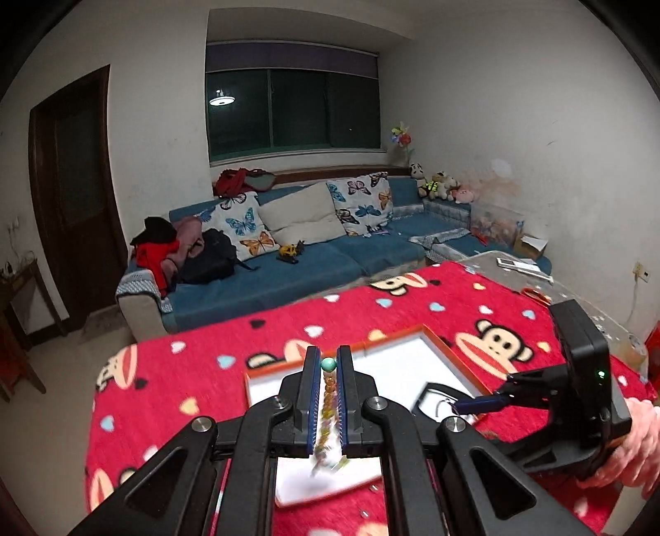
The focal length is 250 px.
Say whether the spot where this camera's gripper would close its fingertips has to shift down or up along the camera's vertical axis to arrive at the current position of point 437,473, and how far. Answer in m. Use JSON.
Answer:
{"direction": "down", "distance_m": 0.024}

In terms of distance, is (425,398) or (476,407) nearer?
(476,407)

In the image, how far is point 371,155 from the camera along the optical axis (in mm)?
2696

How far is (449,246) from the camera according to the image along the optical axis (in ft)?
5.197

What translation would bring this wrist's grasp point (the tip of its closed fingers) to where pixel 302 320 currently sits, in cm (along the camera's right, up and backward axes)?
(-5.4, -2.8, -34.5)

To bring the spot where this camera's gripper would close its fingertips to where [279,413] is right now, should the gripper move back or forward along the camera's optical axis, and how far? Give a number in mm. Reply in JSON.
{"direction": "back", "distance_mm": 56}

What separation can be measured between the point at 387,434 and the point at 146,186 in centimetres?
203.5

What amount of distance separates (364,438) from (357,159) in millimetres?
2979

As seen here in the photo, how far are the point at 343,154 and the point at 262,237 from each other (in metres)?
1.572

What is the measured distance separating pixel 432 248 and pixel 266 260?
1110mm

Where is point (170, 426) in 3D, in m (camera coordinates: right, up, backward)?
(-0.224, -0.196, -0.262)

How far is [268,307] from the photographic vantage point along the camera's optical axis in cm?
122.2

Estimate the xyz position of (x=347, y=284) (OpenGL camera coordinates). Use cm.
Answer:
(9.2, 1.4, -141.7)

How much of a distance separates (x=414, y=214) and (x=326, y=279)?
1.396 metres

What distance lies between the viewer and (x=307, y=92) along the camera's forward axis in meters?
2.164

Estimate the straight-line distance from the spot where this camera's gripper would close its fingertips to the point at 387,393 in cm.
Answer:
23.8

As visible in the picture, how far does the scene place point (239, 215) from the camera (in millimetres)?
1576

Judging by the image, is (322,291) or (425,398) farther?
(322,291)

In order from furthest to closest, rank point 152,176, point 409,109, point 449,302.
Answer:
point 409,109
point 152,176
point 449,302

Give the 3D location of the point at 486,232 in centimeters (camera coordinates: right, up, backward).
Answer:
(121.7, 42.3, -168.7)

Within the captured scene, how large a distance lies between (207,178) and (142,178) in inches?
20.54

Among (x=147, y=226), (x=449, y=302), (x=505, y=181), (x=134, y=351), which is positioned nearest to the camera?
(x=134, y=351)

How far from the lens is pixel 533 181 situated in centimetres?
139.4

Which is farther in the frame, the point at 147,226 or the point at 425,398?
the point at 147,226

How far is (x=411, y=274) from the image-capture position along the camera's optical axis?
61.8 centimetres

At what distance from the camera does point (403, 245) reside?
1.652m

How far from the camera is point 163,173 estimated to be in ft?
4.613
